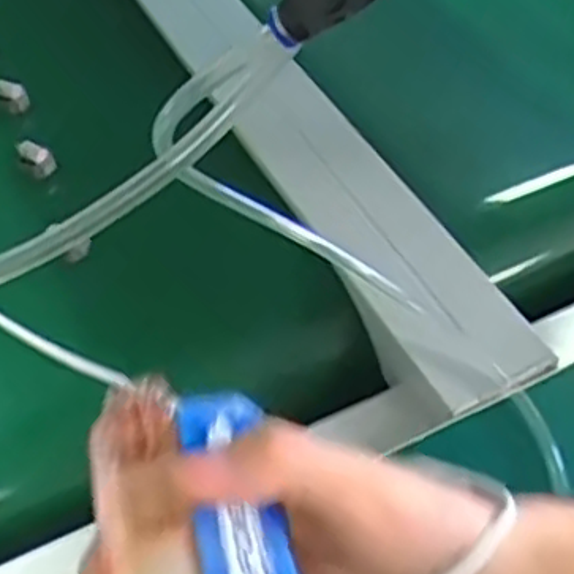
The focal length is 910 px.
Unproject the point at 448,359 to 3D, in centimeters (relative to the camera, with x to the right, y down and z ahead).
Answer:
(9.9, 4.5, 55.8)

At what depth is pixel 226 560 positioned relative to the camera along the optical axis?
0.758 ft

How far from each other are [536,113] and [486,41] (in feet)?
0.278

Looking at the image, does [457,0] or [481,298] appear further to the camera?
[457,0]

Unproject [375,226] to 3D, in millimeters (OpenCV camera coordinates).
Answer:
(63, -42, 642)

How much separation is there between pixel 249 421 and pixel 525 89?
66.4 centimetres

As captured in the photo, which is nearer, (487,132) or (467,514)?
(467,514)

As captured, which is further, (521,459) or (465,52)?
(465,52)

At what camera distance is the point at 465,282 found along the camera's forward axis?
593 mm

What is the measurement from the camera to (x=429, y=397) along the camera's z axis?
554 millimetres

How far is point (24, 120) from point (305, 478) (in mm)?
604

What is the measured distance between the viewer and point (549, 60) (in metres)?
0.838

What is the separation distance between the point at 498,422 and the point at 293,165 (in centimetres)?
25.4

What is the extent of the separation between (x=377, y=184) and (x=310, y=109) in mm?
84

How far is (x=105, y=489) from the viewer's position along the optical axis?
25.0 centimetres

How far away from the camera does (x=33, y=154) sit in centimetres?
69.9

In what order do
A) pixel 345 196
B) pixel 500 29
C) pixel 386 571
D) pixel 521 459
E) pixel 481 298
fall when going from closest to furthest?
pixel 386 571 < pixel 521 459 < pixel 481 298 < pixel 345 196 < pixel 500 29

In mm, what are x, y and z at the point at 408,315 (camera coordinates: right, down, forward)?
(76, 18, 563)

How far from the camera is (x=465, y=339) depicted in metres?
0.563

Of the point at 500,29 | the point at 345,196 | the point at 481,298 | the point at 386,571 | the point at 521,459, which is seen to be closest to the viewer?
the point at 386,571

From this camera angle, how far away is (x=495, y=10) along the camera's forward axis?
87.8cm

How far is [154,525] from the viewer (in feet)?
0.787

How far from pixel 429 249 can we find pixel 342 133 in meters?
0.141
